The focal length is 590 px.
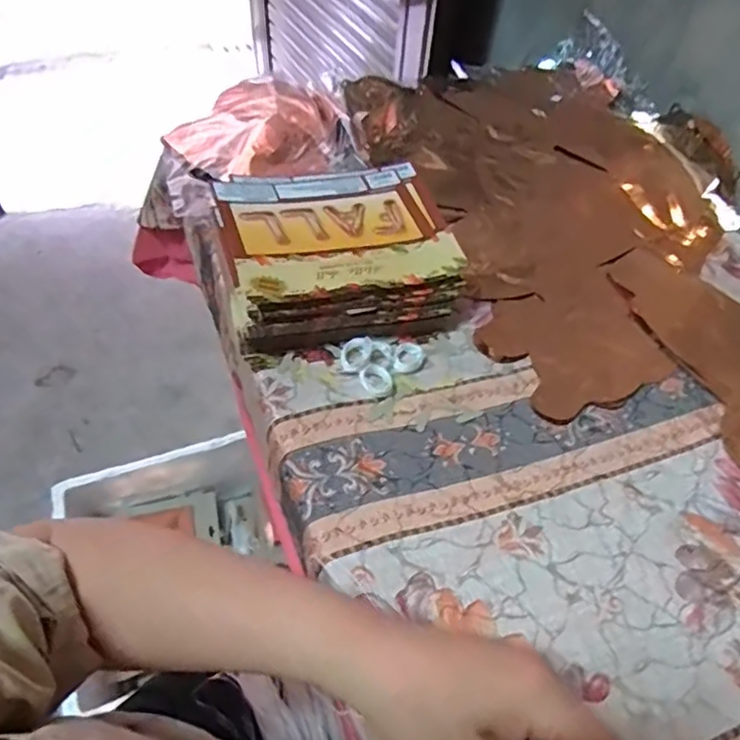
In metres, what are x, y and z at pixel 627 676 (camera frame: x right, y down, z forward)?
(0.174, 0.207, 0.390)

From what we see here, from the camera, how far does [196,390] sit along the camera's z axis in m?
1.352

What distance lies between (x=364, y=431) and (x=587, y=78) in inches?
25.74

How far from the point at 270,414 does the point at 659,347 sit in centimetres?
38.8

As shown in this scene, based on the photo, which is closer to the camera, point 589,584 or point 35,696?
point 35,696

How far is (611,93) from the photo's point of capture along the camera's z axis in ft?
2.667

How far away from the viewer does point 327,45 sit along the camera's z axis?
65.39 inches

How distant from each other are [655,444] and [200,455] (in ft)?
2.335

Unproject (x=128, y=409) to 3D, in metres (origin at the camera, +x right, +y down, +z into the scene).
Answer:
(-0.540, 0.090, 1.315)

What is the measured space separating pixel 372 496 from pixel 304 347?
152 millimetres

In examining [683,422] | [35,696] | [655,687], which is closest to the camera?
[35,696]

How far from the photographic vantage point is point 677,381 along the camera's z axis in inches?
21.92

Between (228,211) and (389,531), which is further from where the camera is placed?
(228,211)

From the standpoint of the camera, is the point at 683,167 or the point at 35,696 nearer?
the point at 35,696

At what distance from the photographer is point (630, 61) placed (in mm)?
781

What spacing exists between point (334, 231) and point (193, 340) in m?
0.962

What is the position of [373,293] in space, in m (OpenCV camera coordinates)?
(0.003, -0.067, 0.514)

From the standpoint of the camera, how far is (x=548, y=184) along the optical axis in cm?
70.1

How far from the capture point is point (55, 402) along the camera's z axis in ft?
4.307

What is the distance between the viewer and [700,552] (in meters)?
0.452

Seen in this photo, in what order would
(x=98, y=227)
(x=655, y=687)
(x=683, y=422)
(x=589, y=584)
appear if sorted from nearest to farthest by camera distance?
(x=655, y=687)
(x=589, y=584)
(x=683, y=422)
(x=98, y=227)

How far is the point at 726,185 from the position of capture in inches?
27.51

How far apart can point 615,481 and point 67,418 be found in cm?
119.4
